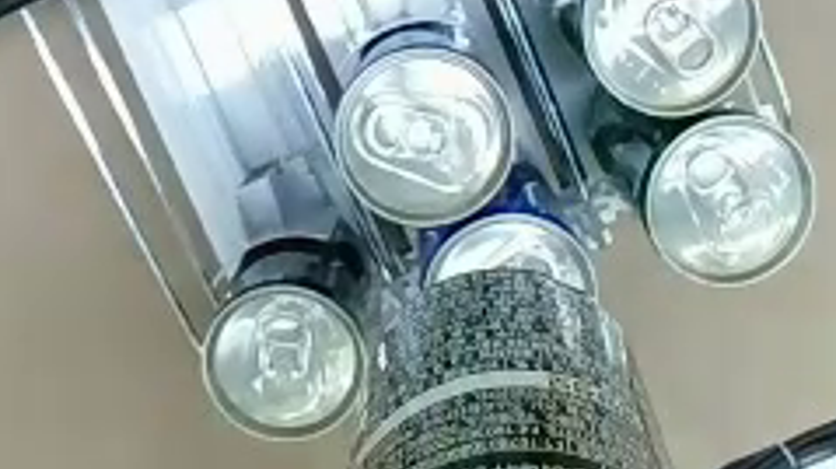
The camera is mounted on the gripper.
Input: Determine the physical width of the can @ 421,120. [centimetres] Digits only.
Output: 5.2
